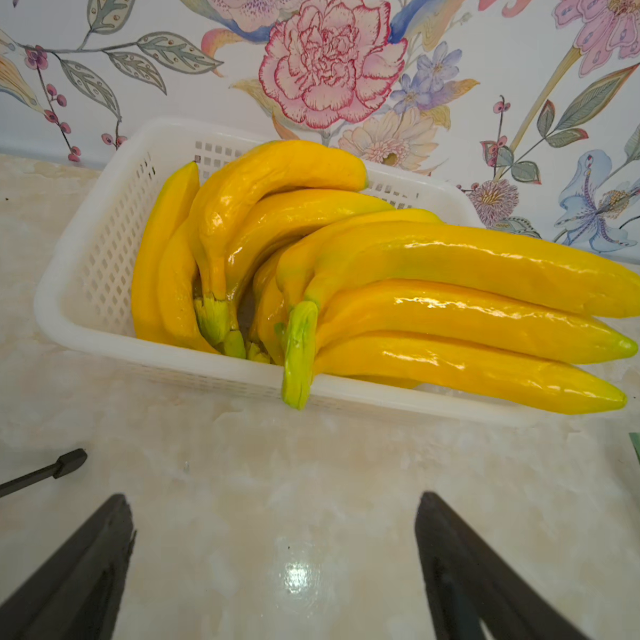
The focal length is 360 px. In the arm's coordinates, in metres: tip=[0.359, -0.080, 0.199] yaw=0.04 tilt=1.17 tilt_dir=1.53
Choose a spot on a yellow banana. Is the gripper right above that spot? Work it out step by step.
Yellow banana: pixel (282, 165)
Spot straight below the gripper: (219, 585)
Error right in the picture: about 0.010 m
Error up in the picture: about 0.216 m
Picture right, in the arm's axes = (cos(yaw), sin(yaw)) = (cos(0.04), sin(0.04)) = (0.999, 0.040)
Picture up, in the arm's axes = (-sin(yaw), cos(yaw)) = (-0.040, 0.999)
Move = error right * picture right + error up * picture up = 0.010 * (0.999, 0.040) + 0.216 * (-0.040, 0.999) = (0.001, 0.216) m
New position = tip + move = (0.359, -0.080) + (0.001, 0.216) = (0.360, 0.136) m
Distance to move = sqrt(0.001^2 + 0.216^2) = 0.216 m
Lined up (within 0.02 m)? 0.216 >= 0.02, so no
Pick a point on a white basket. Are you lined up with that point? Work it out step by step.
White basket: pixel (83, 296)
Spot straight below the gripper: (219, 585)
Error right in the picture: about -0.115 m
Error up in the picture: about 0.144 m
Picture right, in the arm's axes = (cos(yaw), sin(yaw)) = (cos(0.04), sin(0.04)) = (0.999, 0.040)
Picture up, in the arm's axes = (-sin(yaw), cos(yaw)) = (-0.040, 0.999)
Move = error right * picture right + error up * picture up = -0.115 * (0.999, 0.040) + 0.144 * (-0.040, 0.999) = (-0.121, 0.139) m
New position = tip + move = (0.359, -0.080) + (-0.121, 0.139) = (0.238, 0.059) m
Distance to move = sqrt((-0.121)^2 + 0.139^2) = 0.184 m
Lined up (within 0.02 m)? 0.184 >= 0.02, so no
